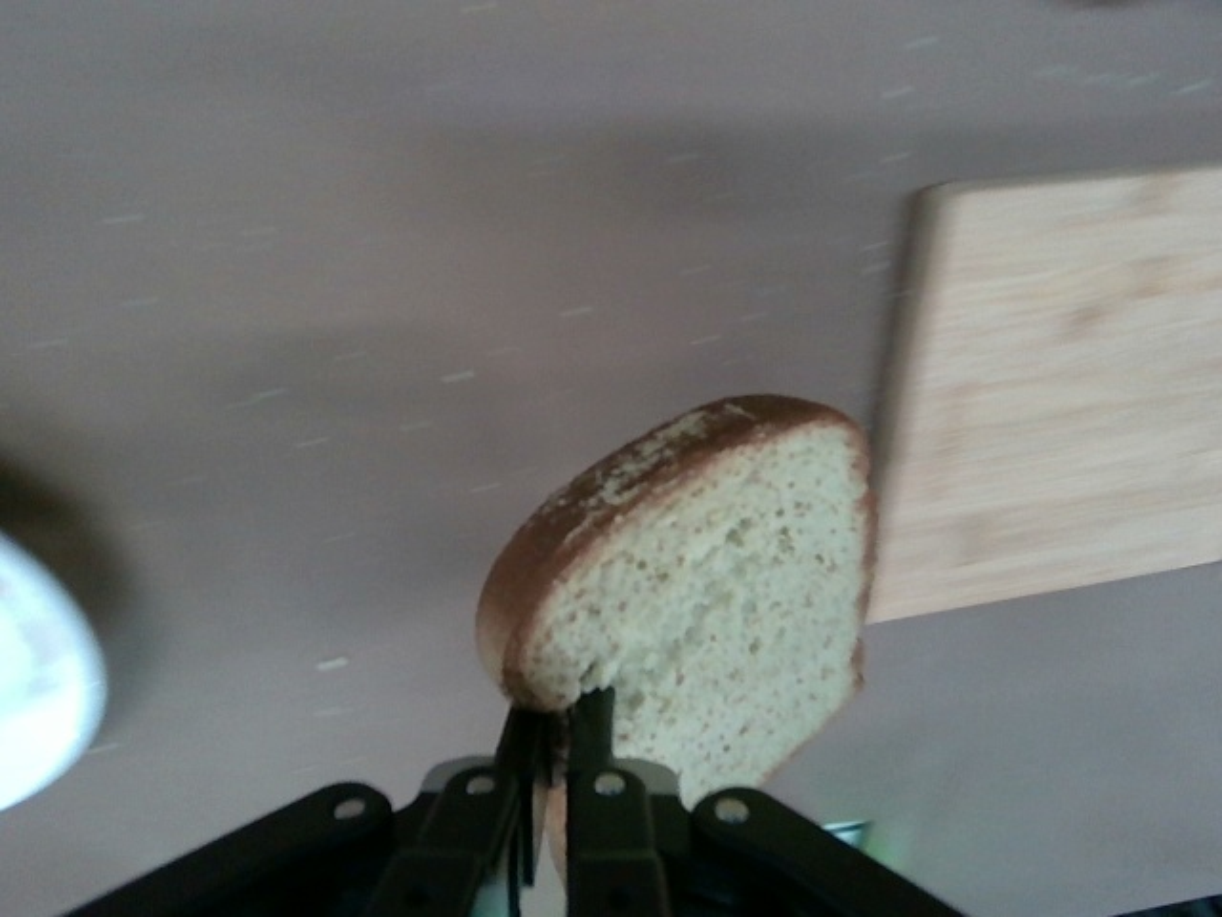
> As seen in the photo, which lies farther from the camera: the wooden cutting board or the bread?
wooden cutting board
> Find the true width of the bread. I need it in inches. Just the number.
3.2
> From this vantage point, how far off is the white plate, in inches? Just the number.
12.0
